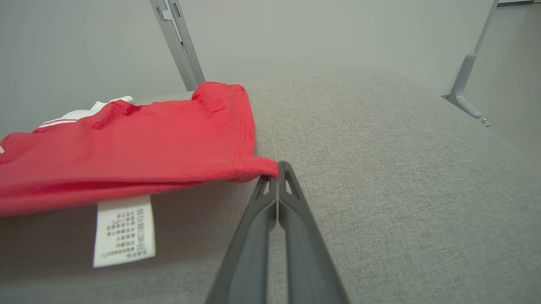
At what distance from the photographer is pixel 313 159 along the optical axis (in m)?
0.220

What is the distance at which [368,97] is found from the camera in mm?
308

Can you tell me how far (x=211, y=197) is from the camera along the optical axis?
0.198 m

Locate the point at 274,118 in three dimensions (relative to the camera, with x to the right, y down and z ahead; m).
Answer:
(0.005, -0.045, 0.286)

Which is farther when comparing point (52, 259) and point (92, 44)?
point (92, 44)

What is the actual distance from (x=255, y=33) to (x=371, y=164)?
0.590 m

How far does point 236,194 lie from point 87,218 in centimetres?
14.8

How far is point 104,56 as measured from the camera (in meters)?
0.624

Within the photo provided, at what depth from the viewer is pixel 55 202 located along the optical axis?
12.5 centimetres

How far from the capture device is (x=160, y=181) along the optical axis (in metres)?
0.128

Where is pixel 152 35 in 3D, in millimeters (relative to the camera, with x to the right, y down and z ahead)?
(-349, -344, 607)

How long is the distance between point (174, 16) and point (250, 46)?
231mm

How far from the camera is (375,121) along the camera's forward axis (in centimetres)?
26.0

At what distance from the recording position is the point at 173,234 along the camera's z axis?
17.6 centimetres

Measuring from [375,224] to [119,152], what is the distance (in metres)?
0.258

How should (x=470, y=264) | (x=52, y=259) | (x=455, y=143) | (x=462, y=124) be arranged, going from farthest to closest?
1. (x=462, y=124)
2. (x=455, y=143)
3. (x=52, y=259)
4. (x=470, y=264)

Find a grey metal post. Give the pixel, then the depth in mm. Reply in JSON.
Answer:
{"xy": [178, 42], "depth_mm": 629}

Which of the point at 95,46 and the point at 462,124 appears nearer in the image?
the point at 462,124
